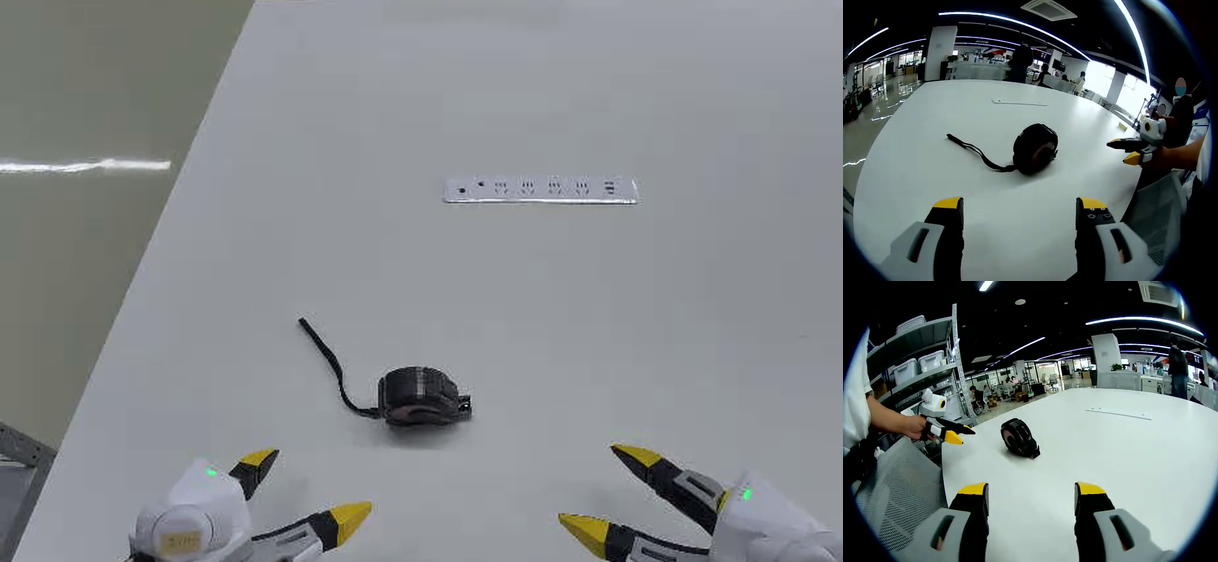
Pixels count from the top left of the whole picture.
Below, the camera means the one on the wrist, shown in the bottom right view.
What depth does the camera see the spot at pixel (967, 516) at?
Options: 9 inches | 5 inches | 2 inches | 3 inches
2 inches

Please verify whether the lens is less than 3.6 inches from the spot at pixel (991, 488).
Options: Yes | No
No

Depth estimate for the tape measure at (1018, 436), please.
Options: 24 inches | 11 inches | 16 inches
11 inches

